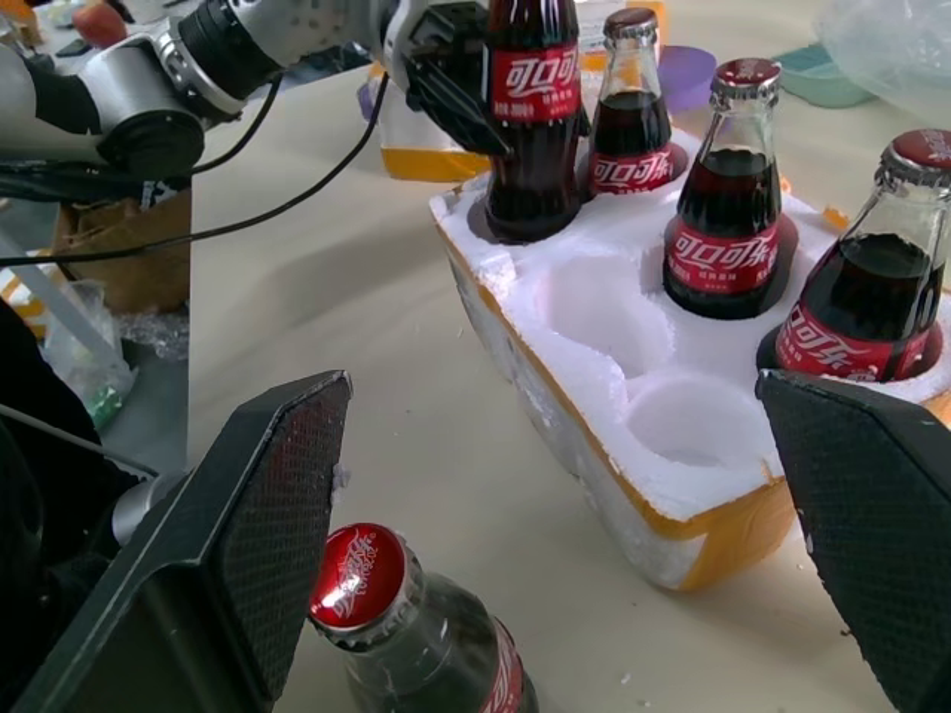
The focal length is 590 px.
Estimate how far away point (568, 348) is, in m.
0.261
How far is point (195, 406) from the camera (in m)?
0.413
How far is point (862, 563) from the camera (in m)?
0.074
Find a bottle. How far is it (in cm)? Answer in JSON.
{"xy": [721, 248], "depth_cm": 25.3}
